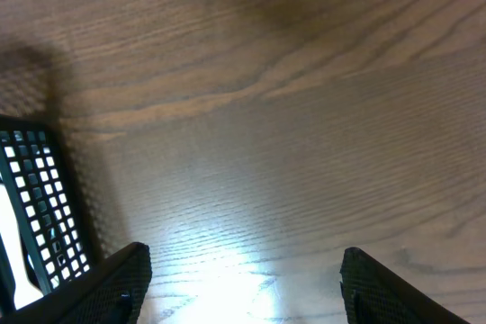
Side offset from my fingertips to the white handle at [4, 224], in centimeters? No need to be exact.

Should be 24 cm to the left.

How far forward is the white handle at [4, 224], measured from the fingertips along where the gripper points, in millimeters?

166 mm.

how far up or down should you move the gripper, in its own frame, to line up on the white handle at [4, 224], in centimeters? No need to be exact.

You'd move 11 cm down.

